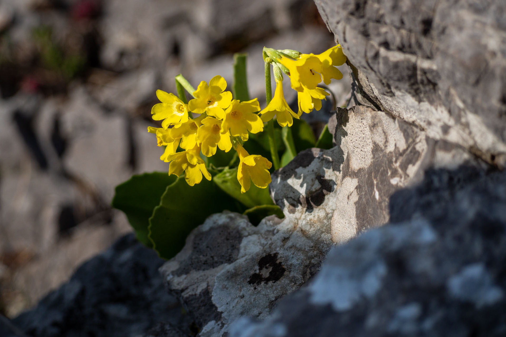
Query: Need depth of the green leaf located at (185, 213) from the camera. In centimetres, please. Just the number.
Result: 24.5
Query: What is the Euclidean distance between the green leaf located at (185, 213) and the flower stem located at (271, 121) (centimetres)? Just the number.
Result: 6.7
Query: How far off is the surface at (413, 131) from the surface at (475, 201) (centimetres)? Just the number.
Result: 4.2
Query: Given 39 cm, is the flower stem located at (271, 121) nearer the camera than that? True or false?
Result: True.
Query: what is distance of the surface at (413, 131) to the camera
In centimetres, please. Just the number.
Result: 18.1
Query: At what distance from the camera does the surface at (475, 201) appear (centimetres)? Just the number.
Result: 14.8
